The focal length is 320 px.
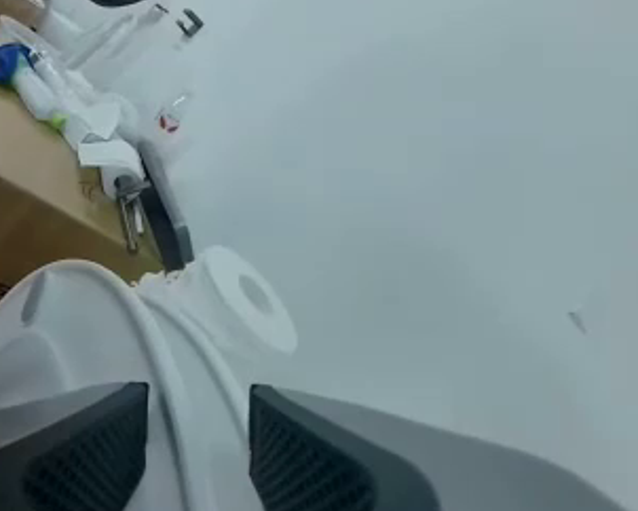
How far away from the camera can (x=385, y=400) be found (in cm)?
36.9

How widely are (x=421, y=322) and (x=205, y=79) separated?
3.394ft

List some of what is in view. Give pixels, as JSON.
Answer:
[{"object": "seat", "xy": [148, 328]}]

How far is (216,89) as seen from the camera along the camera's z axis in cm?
89.4

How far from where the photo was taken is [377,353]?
0.396 metres

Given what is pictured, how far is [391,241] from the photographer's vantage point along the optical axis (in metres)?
0.453

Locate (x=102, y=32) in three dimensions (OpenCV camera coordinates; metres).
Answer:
(-0.655, -0.749, 0.737)

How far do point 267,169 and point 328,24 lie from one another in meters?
0.496

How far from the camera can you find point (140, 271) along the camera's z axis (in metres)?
0.471

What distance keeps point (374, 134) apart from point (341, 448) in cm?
54.0

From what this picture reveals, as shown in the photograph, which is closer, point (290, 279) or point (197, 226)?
point (290, 279)

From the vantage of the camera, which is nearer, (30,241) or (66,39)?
(30,241)

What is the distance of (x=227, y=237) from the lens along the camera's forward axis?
594 mm

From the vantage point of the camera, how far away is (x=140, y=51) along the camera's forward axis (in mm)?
744

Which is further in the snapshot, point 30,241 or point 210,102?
point 210,102

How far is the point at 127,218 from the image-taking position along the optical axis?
46.8cm

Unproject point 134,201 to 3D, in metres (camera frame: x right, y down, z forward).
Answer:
(-0.323, -0.096, 0.495)

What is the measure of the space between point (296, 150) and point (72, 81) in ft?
1.722
